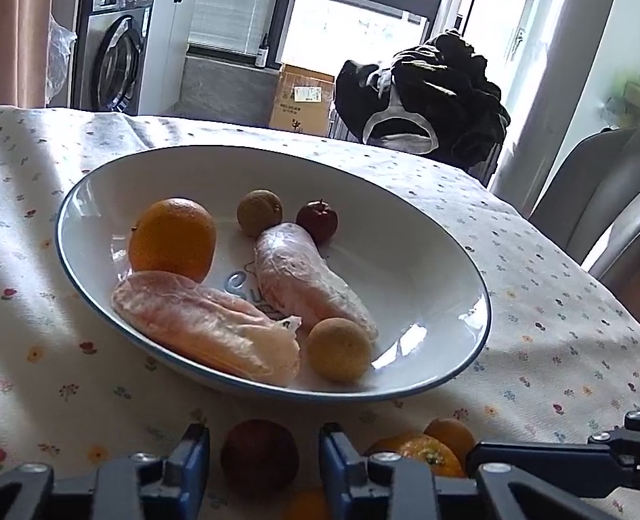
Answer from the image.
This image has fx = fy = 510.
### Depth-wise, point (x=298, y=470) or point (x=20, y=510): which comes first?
Point (x=20, y=510)

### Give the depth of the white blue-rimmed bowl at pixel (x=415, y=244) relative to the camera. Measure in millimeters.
290 millimetres

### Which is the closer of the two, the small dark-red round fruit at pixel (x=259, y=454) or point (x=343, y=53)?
The small dark-red round fruit at pixel (x=259, y=454)

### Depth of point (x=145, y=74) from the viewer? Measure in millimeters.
2046 millimetres

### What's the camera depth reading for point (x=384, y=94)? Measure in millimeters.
1186 millimetres

